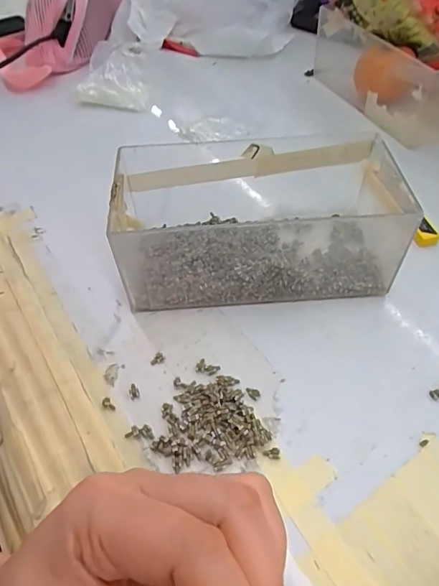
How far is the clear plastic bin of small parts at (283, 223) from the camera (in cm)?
31.5
